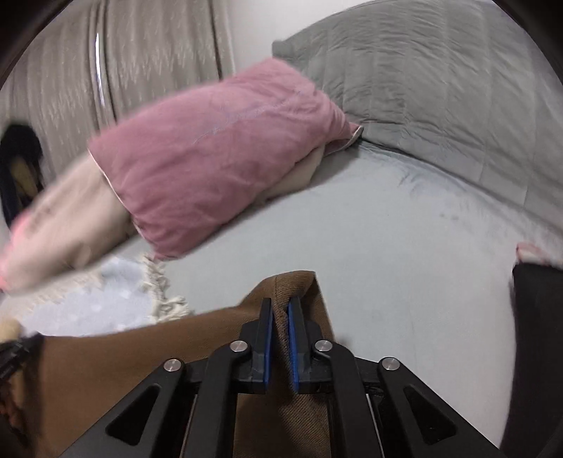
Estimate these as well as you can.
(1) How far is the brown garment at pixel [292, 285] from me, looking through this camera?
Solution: 0.122 m
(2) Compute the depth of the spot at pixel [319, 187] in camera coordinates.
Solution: 0.457 m
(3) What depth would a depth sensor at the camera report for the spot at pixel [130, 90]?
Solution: 1.152 m
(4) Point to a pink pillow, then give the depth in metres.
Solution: [218, 158], 0.344 m
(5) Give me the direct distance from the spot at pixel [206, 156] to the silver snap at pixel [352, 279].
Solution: No silver snap in this image
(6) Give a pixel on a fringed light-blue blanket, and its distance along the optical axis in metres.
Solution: [105, 303], 0.213 m
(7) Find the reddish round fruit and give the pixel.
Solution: Not in view
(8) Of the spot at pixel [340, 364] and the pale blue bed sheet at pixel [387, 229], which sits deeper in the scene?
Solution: The pale blue bed sheet at pixel [387, 229]
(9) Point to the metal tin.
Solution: No metal tin in view
